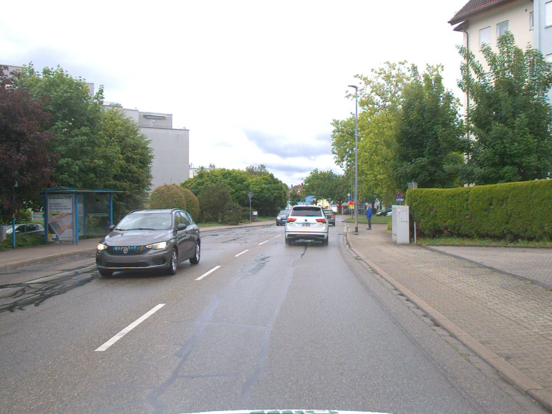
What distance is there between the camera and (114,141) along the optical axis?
106ft

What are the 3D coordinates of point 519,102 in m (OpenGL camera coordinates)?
(11.39, 4.66, -26.27)

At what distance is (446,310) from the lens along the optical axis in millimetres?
8375

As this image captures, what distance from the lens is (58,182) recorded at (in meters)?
25.5

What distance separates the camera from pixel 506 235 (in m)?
19.9

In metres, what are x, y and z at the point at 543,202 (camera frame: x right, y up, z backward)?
(8.67, 0.14, -18.20)

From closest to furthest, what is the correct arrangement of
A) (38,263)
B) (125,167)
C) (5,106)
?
(38,263), (5,106), (125,167)

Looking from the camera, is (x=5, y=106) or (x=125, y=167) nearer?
(x=5, y=106)

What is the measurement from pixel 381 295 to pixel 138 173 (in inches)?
1014

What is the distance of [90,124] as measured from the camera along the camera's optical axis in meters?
27.0

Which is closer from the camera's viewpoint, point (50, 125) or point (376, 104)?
point (50, 125)

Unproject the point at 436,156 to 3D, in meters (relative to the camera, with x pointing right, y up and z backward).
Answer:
(8.87, 2.68, -30.93)

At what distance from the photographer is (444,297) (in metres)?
9.65

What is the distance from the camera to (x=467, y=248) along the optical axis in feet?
61.2

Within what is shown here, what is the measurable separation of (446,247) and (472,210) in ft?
7.02

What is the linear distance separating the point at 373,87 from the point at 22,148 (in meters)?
48.9

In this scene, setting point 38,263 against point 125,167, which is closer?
point 38,263

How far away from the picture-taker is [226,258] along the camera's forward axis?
57.0ft

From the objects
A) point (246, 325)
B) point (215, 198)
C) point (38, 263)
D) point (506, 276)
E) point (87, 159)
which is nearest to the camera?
point (246, 325)

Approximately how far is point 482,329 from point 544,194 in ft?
41.8

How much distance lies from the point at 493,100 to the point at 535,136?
256cm

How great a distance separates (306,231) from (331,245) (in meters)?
1.93

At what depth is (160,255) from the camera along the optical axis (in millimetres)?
12648
